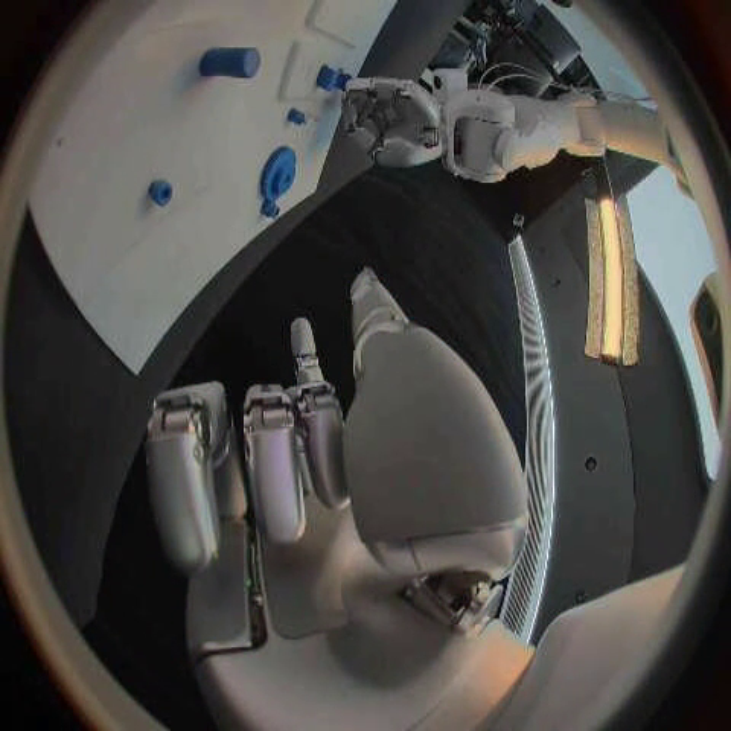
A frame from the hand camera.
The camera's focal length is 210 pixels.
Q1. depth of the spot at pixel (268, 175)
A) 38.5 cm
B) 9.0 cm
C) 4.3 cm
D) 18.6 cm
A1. D) 18.6 cm

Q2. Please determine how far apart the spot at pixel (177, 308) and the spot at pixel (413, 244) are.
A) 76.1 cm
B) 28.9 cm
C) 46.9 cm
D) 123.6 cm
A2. D) 123.6 cm

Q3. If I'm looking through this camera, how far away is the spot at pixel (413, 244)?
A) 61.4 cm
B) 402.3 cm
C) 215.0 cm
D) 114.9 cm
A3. D) 114.9 cm

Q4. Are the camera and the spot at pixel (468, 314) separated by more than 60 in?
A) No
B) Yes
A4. A) No

